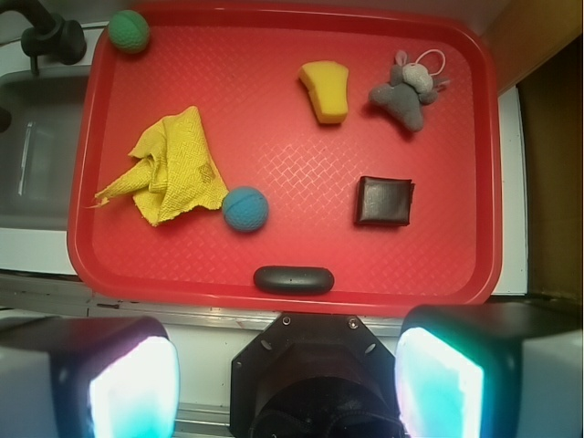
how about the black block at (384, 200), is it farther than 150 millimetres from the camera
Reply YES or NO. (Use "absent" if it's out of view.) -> YES
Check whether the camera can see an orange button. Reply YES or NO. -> NO
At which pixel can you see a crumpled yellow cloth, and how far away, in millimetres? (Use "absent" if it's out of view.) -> (173, 169), 266 millimetres
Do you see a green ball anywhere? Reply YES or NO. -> YES
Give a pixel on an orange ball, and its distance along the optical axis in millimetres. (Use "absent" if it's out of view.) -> absent
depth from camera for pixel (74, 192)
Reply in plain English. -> The distance between the lens and pixel (74, 192) is 282 millimetres.
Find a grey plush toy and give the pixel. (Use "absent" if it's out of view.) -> (408, 90)
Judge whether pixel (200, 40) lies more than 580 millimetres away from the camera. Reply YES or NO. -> NO
